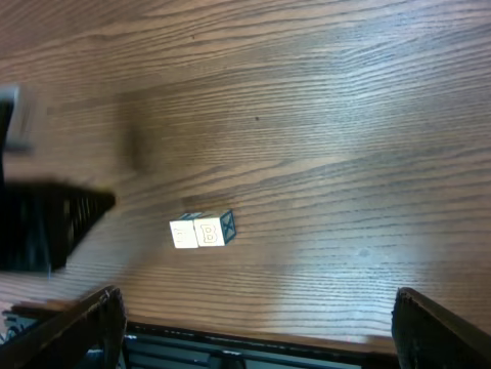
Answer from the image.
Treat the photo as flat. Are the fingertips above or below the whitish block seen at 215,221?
below

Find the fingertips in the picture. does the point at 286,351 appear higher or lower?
lower

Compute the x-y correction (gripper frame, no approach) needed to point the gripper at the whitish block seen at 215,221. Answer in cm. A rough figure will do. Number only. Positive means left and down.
(4, 10)

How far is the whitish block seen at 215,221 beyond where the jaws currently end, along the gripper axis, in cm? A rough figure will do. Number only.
21

